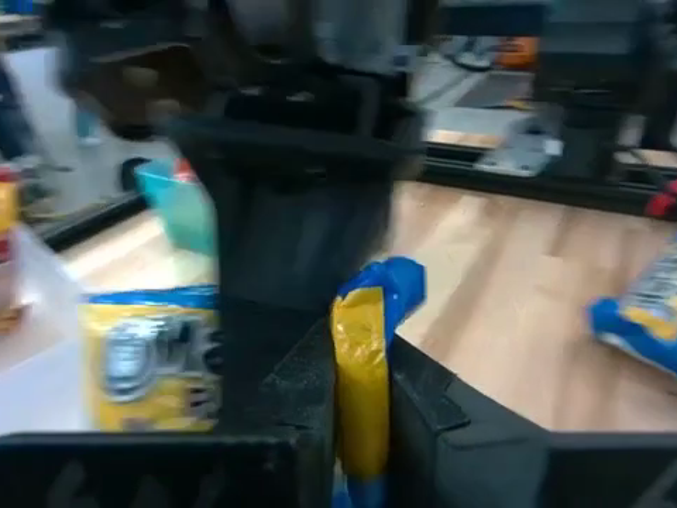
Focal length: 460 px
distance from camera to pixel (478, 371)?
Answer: 252 mm.
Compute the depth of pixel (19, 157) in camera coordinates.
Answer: 2989 mm.
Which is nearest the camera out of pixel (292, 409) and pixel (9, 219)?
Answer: Pixel (292, 409).
